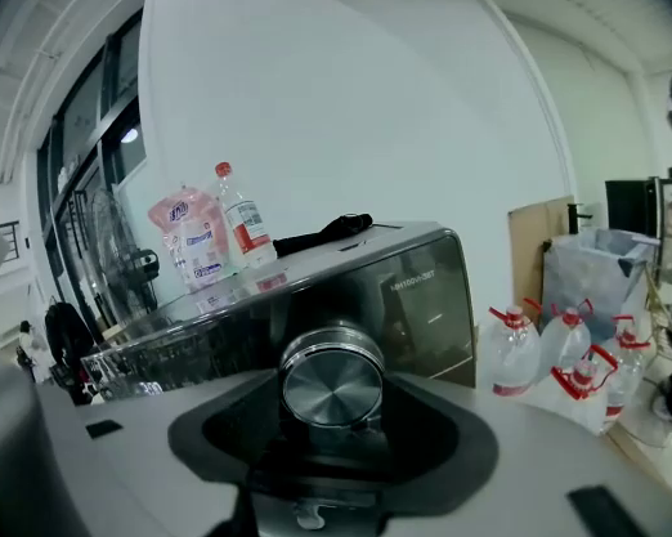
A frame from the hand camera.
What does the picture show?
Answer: A close, wide-angle view of a washing machine's round silver dial, with a pink pouch and a red-capped bottle on top of the machine.
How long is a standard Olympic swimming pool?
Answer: 50 metres
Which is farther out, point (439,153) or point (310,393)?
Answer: It's point (439,153).
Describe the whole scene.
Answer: A washing machine with a dark control panel stands in front of a white wall, seen through a wide-angle camera. A pink pouch, a clear bottle with a red cap and a black item rest on top of it. A fan stands to the left, and large clear jugs with red handles are grouped on the right.
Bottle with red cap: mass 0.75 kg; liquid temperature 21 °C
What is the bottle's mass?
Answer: 0.75 kg
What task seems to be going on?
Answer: Possibly operating the washing machine's dial
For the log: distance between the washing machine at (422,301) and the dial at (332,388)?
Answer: They're about 7.1 cm apart.
